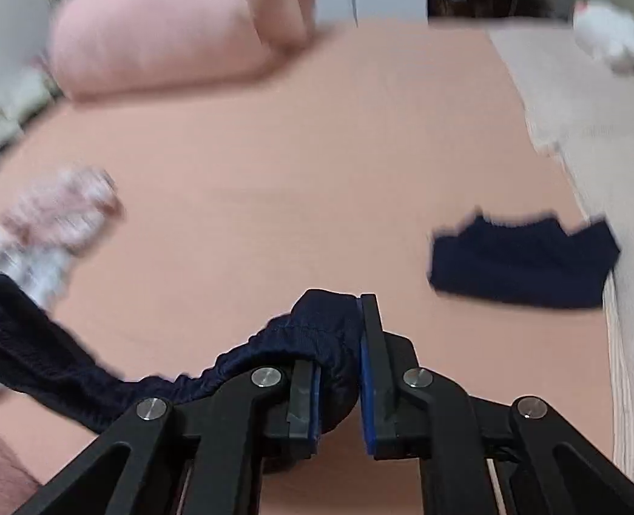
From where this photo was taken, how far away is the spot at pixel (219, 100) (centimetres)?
87.2 centimetres

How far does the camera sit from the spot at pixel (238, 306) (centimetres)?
48.5 centimetres

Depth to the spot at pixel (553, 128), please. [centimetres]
59.3 centimetres

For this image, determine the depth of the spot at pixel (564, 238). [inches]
16.7 inches

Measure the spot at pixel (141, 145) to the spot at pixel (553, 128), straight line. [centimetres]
90.2 centimetres

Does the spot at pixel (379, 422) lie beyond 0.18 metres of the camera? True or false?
false

